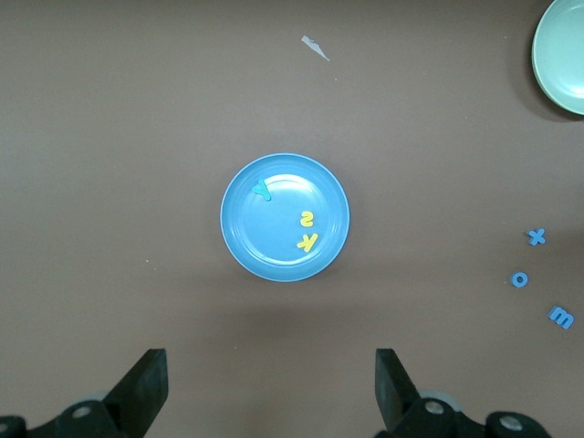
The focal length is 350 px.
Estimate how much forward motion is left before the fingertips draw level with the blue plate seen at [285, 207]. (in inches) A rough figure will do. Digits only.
16

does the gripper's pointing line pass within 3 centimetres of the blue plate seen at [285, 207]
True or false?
false

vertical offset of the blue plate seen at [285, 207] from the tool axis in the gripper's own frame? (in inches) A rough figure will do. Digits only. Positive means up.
2

